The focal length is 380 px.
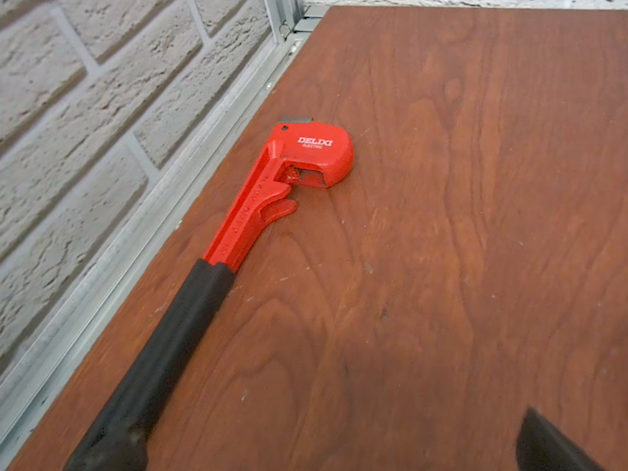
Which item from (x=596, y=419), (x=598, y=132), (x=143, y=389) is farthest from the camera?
(x=598, y=132)

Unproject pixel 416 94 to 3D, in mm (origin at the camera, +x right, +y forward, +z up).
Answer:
(80, 284, 102)

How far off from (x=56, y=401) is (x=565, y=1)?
48.5 cm

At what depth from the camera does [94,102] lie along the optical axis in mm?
274

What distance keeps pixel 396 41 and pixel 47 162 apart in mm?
286

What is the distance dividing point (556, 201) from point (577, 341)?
7.7cm

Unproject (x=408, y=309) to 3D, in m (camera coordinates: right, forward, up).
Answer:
(0.048, 0.188, -0.034)

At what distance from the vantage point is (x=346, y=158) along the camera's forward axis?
0.236m

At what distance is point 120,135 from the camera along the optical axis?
298 millimetres

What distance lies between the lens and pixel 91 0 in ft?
0.840

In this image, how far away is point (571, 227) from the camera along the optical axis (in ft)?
0.640

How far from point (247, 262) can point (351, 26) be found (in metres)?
0.259

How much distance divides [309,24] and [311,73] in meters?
0.130

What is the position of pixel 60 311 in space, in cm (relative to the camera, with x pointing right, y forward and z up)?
(-18.1, 28.4, -5.0)

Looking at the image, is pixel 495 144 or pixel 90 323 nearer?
pixel 495 144

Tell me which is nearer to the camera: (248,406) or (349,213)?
(248,406)

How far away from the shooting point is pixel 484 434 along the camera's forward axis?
5.99 inches

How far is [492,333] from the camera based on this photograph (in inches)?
6.82

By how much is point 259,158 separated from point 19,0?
0.157 metres

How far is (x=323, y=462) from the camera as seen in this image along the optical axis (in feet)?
0.523

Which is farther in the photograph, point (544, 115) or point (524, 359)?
point (544, 115)

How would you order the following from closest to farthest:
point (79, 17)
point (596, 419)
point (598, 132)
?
1. point (596, 419)
2. point (598, 132)
3. point (79, 17)

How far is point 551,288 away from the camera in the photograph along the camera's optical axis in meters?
0.179
